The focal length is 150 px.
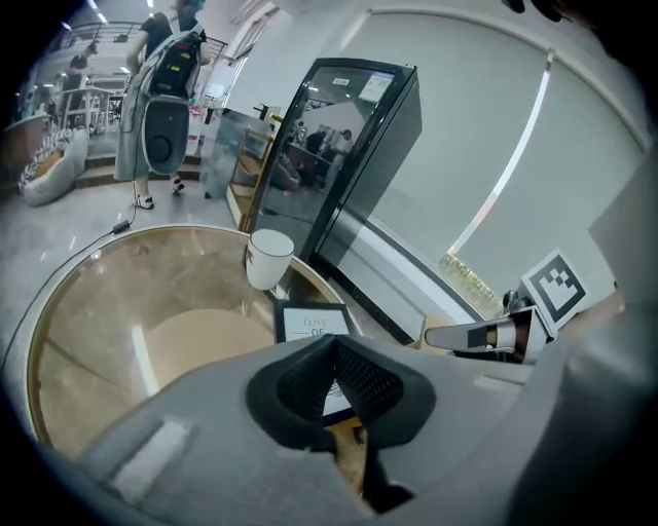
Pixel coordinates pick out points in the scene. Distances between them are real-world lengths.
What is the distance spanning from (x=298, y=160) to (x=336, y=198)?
8.17 inches

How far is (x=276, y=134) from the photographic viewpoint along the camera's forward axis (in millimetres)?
1189

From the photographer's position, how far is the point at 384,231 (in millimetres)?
1119

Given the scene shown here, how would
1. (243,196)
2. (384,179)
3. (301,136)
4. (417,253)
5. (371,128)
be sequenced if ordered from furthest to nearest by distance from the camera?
(243,196) > (417,253) > (384,179) > (301,136) > (371,128)

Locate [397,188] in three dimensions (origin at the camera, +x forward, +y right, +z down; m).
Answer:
(0.938, 0.446, -0.467)

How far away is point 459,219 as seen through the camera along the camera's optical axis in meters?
0.758

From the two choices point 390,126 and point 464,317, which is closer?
point 390,126

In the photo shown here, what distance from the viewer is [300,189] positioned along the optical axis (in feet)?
1.629

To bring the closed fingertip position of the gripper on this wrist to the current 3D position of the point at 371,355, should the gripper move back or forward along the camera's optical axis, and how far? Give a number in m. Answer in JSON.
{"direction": "back", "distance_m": 0.038}

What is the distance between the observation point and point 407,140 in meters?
0.484

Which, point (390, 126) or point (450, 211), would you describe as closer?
point (390, 126)

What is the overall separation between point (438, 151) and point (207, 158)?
6.035 feet

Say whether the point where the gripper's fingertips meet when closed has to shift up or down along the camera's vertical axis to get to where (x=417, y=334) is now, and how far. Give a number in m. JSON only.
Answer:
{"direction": "down", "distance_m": 0.427}

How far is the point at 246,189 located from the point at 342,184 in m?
1.324

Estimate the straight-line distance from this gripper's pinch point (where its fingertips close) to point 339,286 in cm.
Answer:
102.4

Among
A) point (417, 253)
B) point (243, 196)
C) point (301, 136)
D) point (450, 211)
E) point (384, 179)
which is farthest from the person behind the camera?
point (243, 196)

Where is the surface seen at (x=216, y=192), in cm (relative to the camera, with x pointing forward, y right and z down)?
(120.8, -107.4, -62.2)

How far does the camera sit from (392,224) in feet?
3.320

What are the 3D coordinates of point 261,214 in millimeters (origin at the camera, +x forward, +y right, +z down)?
(634, -300, -194)

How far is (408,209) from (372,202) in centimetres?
40.8

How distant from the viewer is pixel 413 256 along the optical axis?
40.42 inches

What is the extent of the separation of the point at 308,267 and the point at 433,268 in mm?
957

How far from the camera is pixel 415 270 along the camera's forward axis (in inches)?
39.87

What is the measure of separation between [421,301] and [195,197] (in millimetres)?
1980

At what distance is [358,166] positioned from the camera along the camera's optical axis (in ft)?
1.266

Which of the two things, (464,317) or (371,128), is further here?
(464,317)

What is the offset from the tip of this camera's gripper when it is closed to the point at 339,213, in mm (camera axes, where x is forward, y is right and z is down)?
(380, 22, -200)
